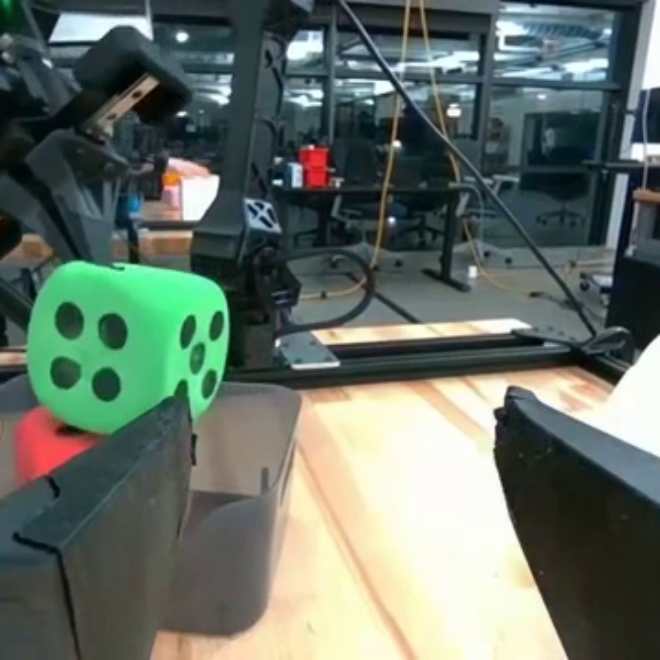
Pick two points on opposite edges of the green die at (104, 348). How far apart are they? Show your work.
Physical size ≈ 9.7 cm
Opposite edges: (28, 343), (226, 356)
Size in the image = √((226 - 28)² + (356 - 343)²) = 198 px
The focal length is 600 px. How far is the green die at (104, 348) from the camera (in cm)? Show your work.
Depth = focal length × physical size / size in the image = 600 × 9.7 / 198 = 29.4 cm
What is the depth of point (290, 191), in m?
3.561
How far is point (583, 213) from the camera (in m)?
5.017
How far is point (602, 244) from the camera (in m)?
5.118
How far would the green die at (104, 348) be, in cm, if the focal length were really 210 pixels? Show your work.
Depth = focal length × physical size / size in the image = 210 × 9.7 / 198 = 10.3 cm
